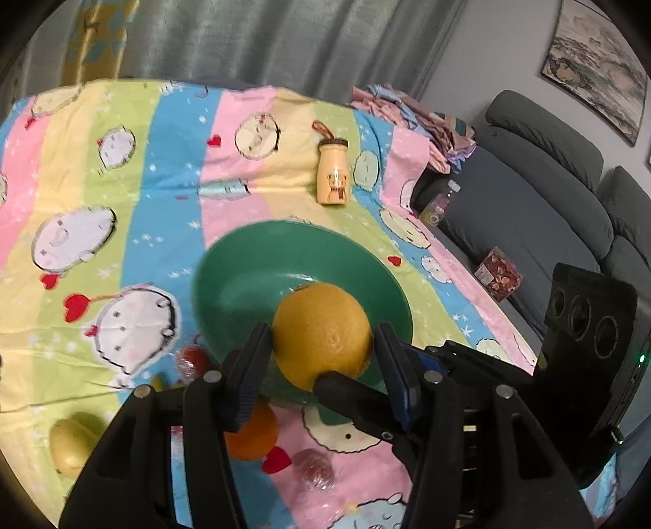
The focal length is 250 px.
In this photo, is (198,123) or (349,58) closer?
(198,123)

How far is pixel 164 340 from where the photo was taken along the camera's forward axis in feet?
0.670

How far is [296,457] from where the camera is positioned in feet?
0.558

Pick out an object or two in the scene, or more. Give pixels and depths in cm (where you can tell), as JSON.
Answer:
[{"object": "matte yellow oval fruit", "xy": [71, 446]}, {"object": "green bowl", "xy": [252, 277], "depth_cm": 28.5}, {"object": "pastel-striped cloth", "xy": [122, 204], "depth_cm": 31.2}]

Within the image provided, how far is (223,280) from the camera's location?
24.3cm

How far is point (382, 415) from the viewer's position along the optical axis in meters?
0.083

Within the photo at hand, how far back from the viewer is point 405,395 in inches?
2.76

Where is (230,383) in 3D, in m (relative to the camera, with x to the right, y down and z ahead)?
(-0.032, 0.039, 0.073)

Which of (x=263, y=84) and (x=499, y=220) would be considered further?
(x=263, y=84)

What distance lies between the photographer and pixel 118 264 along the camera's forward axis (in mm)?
237

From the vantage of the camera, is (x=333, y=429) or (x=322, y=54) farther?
(x=322, y=54)

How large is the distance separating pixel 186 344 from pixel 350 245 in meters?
0.216

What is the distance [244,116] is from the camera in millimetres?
393

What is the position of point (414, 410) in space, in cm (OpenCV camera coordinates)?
(2.9, 4.7, 6.8)

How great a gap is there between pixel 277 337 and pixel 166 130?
431 millimetres

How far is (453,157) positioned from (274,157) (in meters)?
0.545

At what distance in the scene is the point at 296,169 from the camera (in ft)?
1.641

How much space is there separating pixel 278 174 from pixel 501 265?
1.940 ft
